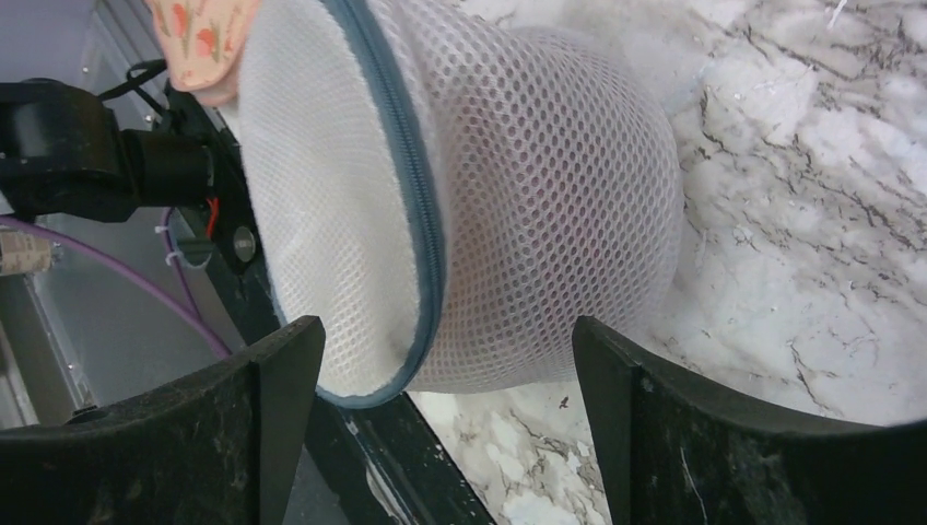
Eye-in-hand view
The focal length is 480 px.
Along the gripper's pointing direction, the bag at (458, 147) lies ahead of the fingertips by 2.8 centimetres.
